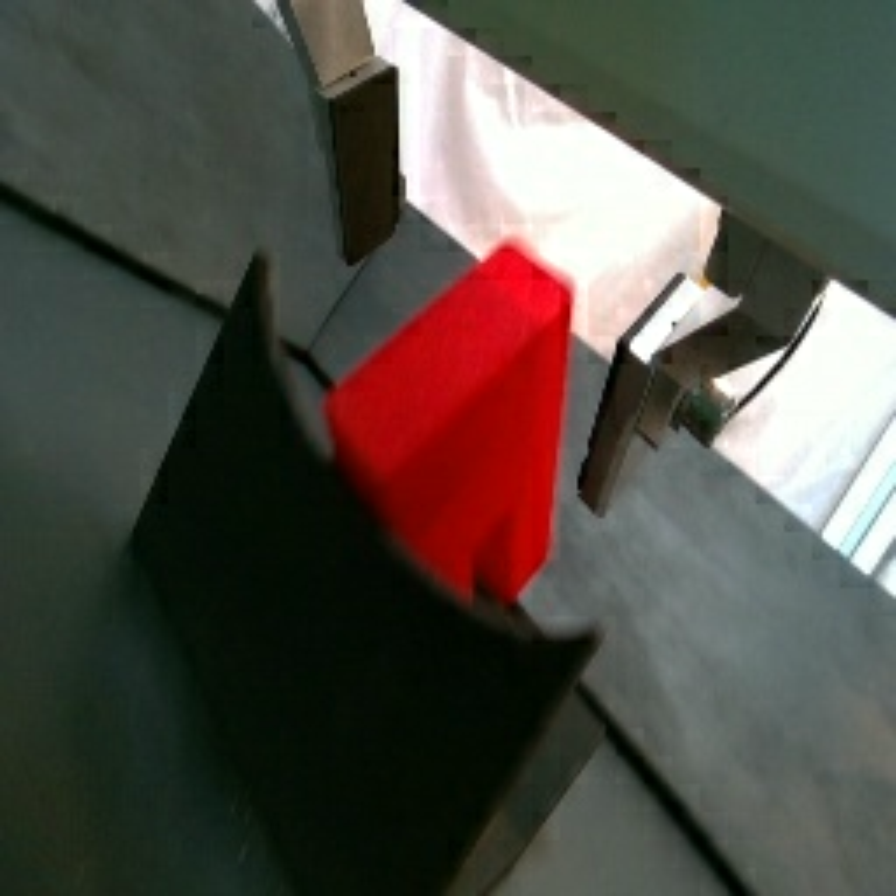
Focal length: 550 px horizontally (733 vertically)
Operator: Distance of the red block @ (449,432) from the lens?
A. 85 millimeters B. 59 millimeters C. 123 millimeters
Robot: C.
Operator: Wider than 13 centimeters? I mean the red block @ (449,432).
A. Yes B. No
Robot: B.
